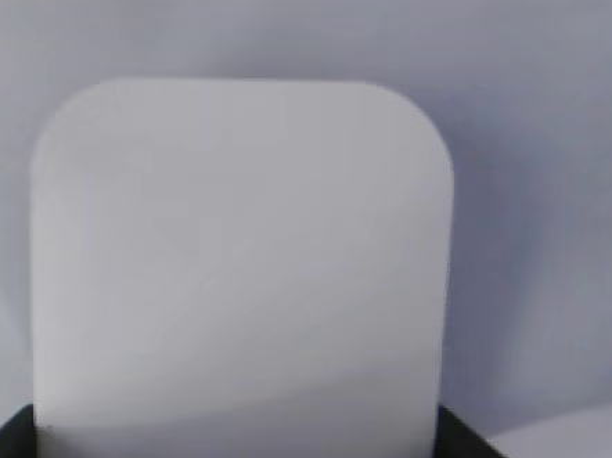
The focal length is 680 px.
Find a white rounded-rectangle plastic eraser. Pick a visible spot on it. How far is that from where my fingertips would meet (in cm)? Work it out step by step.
Where the fingertips would meet: pixel (229, 444), depth ≈ 12.1 cm
White rounded-rectangle plastic eraser: pixel (240, 237), depth ≈ 9.6 cm
Ahead = object depth - fingertip depth = 9.6 - 12.1 = -2.5 cm
Right of the fingertips ≈ 0.2 cm
Down from the fingertips ≈ -3.5 cm
Total distance = √(ahead² + right² + down²) = √((-2.5)² + 0.2² + (-3.5)²) = 4.3 cm
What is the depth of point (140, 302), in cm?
9.7
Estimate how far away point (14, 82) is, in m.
0.134
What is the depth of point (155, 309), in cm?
9.8
